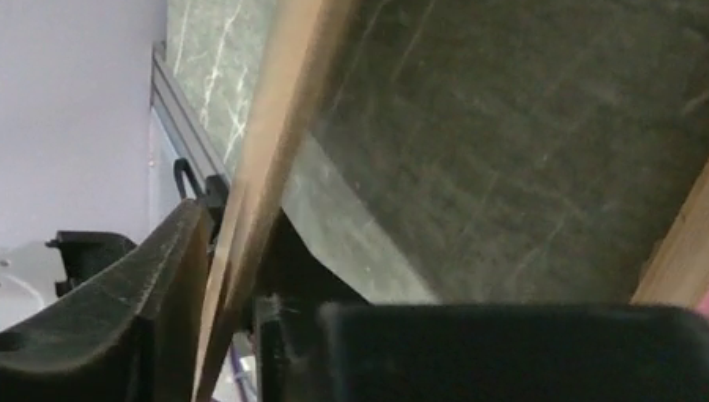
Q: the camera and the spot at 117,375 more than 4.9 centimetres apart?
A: Yes
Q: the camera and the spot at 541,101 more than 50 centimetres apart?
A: No
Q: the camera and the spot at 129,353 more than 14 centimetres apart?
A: No
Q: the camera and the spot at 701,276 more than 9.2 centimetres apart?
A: Yes
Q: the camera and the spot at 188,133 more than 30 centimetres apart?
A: Yes
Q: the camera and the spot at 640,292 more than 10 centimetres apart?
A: Yes
